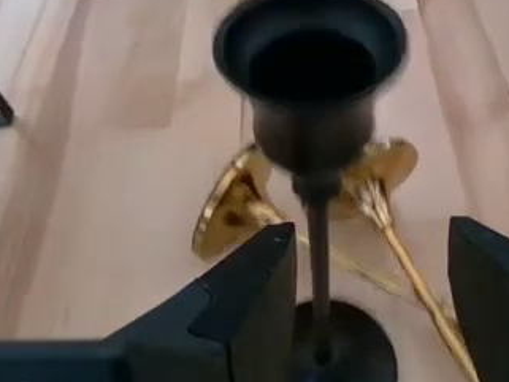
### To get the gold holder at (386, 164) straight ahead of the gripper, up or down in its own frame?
down

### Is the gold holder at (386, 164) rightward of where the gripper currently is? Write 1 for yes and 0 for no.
1

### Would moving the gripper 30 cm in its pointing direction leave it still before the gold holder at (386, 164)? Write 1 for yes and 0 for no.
0

